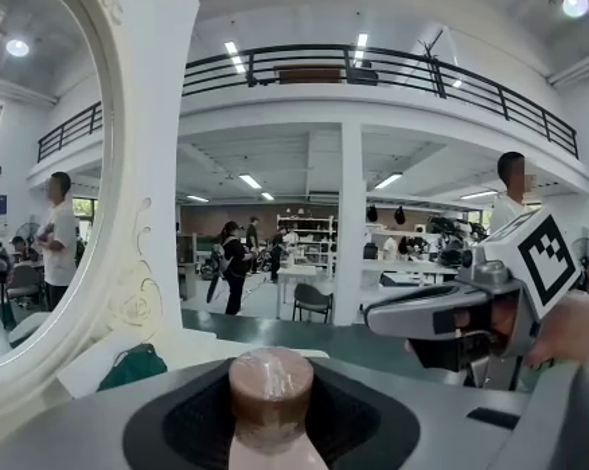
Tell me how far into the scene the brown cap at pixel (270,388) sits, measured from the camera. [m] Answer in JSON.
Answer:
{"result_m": 0.07}
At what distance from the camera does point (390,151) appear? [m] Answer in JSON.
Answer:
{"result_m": 3.28}
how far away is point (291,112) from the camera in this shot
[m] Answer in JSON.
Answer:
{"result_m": 2.13}
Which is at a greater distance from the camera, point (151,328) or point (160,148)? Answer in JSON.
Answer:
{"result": "point (160,148)"}
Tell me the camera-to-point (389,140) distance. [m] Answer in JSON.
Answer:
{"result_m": 2.89}
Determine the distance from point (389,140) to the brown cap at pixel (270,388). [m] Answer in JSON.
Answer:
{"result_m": 3.49}
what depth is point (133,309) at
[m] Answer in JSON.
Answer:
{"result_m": 0.29}
